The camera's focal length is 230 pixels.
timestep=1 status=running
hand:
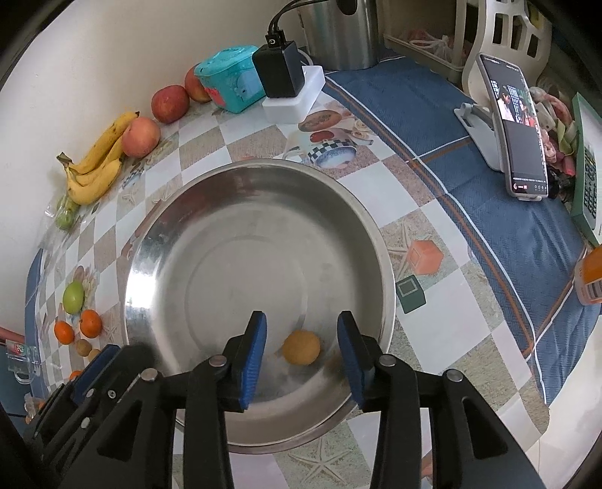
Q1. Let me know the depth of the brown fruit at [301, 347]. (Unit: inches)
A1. about 5.7 in

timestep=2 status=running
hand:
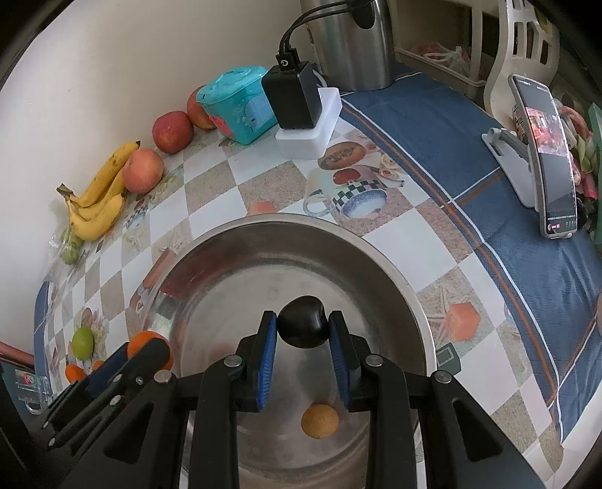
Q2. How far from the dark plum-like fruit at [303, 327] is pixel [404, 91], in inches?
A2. about 13.9 in

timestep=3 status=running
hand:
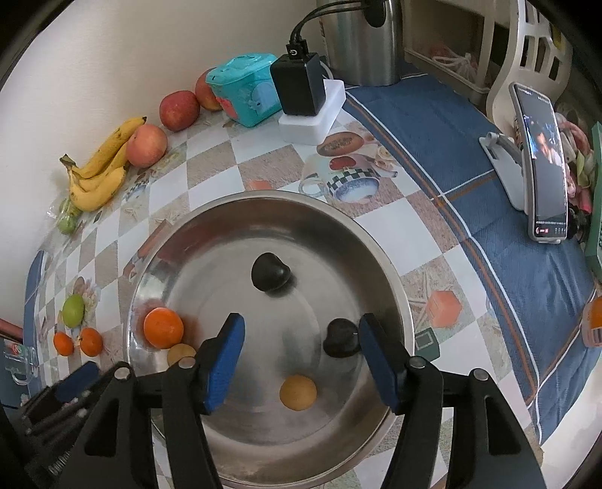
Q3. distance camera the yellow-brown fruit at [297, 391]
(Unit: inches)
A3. about 5.2 in

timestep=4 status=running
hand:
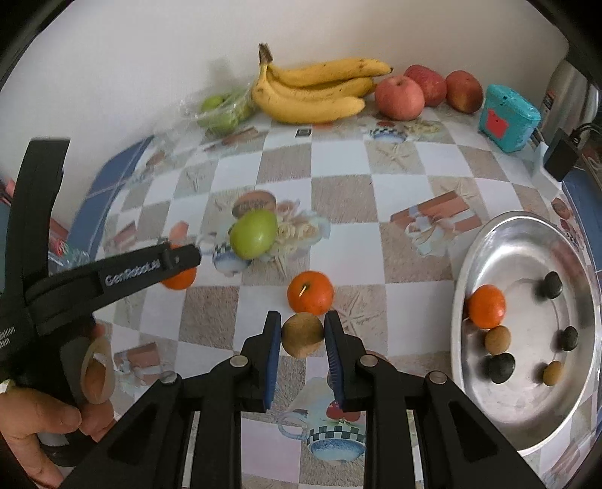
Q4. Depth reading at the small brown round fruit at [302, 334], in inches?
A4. about 4.7 in

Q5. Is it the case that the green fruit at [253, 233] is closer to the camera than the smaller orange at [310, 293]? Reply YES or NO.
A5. NO

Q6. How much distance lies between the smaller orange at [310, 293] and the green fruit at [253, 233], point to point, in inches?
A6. about 2.9 in

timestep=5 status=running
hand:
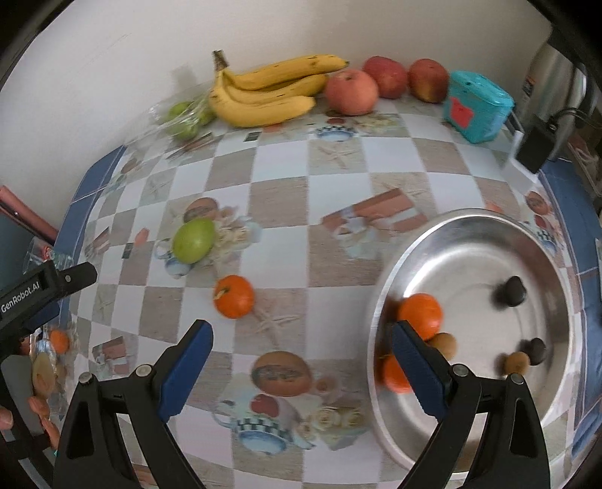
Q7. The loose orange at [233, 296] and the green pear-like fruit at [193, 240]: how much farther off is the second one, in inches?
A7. about 1.1 in

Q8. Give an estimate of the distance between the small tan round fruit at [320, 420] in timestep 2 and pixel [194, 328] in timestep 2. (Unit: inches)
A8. about 5.3 in

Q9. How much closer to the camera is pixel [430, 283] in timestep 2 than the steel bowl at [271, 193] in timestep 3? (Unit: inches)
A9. 0.9 in

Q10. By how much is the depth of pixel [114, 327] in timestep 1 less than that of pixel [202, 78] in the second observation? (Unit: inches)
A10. 3.5 in

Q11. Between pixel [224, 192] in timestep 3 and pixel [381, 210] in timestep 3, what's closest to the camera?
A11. pixel [381, 210] in timestep 3

